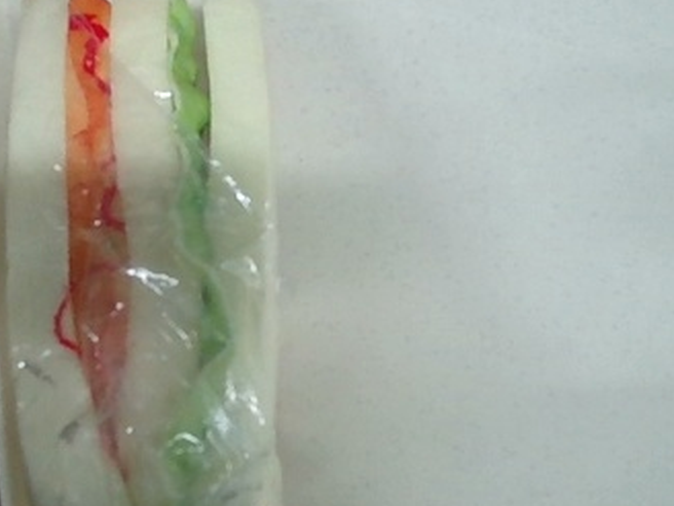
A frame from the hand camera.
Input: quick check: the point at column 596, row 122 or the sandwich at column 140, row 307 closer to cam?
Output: the sandwich
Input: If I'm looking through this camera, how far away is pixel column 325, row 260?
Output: approx. 210 mm
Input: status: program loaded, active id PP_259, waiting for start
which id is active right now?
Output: the active id is PP_259.
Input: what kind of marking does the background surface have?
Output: fine, faint speckles
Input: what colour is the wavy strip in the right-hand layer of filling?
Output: it's green.
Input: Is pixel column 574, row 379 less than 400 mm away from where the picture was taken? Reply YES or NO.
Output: YES
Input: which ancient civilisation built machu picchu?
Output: the inca
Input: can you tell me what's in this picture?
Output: a layered sandwich in shiny clear wrap sits at the left of a plain pale speckled surface.
